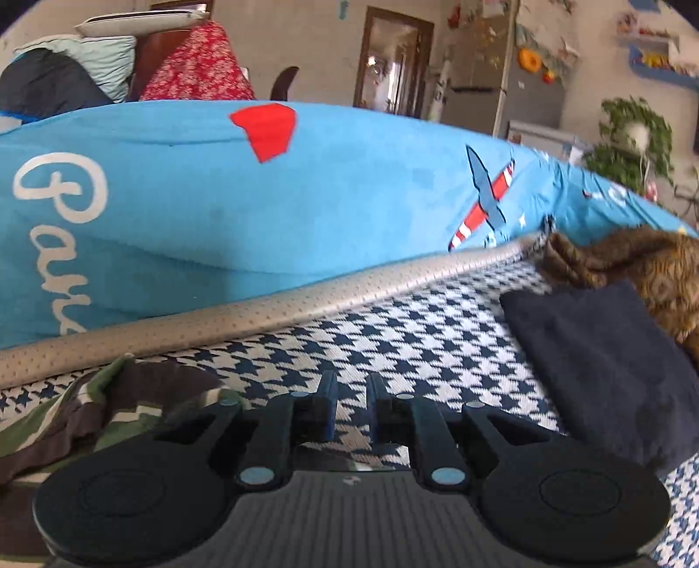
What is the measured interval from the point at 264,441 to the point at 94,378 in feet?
0.508

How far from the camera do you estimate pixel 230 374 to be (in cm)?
19.5

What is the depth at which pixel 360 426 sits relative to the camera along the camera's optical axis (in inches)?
7.01

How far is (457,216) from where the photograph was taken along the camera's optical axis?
0.381 metres

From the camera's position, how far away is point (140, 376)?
0.165 meters

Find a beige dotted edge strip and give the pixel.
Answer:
[261, 310]

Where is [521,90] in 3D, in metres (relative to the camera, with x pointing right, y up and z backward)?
(1.034, 1.295, -1.464)

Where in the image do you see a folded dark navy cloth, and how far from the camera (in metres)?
(599, 362), 0.212 metres

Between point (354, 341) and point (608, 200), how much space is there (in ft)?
1.760

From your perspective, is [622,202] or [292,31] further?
[292,31]

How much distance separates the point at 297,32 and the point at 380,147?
3547 mm

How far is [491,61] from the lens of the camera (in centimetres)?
145.4

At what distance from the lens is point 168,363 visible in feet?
0.587

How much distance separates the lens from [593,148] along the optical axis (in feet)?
3.813

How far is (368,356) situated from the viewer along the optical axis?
0.229 metres

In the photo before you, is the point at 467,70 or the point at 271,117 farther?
the point at 467,70

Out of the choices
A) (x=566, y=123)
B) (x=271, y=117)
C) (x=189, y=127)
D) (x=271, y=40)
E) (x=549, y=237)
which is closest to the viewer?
(x=189, y=127)

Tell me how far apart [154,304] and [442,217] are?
0.314 meters

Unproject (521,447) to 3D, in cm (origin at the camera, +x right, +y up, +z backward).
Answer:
(3.8, -3.2, -6.1)
